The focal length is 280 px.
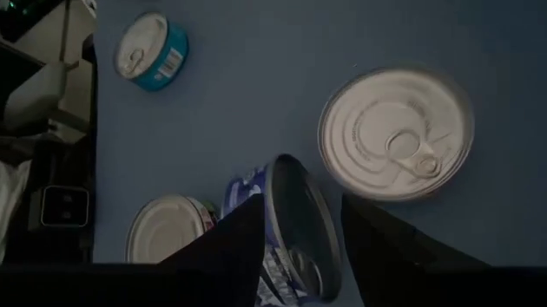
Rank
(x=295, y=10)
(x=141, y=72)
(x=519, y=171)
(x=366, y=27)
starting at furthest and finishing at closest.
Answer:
1. (x=141, y=72)
2. (x=295, y=10)
3. (x=366, y=27)
4. (x=519, y=171)

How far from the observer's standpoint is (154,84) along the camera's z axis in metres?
0.313

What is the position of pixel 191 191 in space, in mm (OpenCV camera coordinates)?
(-77, 35, 264)

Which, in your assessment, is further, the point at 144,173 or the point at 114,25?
the point at 114,25

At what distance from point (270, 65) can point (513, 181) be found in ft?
0.649

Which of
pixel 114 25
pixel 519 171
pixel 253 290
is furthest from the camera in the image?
pixel 114 25

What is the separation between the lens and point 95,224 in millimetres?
317

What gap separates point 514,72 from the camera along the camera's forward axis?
170 mm

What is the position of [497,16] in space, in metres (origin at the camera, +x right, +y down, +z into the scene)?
(0.146, -0.090, 0.182)

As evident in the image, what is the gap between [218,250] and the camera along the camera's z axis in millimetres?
62

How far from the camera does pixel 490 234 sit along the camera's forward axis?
6.09 inches

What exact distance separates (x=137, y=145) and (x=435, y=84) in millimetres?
294

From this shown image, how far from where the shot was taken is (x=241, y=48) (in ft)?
0.924

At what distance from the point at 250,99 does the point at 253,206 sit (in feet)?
0.604

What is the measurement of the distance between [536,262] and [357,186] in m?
0.097

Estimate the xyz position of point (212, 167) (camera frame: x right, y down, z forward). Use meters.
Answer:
(-0.056, 0.013, 0.260)

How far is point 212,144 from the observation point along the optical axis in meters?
0.267

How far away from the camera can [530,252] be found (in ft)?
0.477

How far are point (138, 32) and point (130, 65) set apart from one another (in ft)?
0.140

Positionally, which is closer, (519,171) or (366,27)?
(519,171)

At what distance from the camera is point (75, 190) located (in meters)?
0.310

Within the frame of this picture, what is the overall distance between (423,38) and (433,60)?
2.0 centimetres
